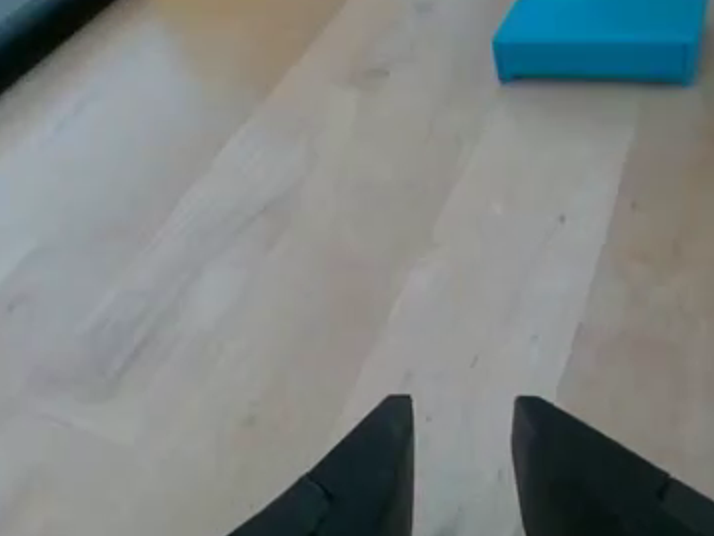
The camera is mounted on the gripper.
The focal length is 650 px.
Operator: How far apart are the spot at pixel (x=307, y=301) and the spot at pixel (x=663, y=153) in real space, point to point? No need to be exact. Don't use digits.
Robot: Eleven centimetres.
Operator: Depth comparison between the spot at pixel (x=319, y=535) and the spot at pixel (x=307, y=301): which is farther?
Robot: The spot at pixel (x=307, y=301).
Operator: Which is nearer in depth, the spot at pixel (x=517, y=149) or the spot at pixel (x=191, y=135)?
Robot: The spot at pixel (x=517, y=149).
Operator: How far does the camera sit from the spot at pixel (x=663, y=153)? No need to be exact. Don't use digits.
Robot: Eighteen centimetres.
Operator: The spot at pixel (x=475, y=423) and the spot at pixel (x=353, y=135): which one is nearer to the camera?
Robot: The spot at pixel (x=475, y=423).
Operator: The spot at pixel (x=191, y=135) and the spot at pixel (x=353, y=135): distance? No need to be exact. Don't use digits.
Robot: Seven centimetres.
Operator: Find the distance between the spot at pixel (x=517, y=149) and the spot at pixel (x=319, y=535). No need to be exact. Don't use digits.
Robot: Sixteen centimetres.
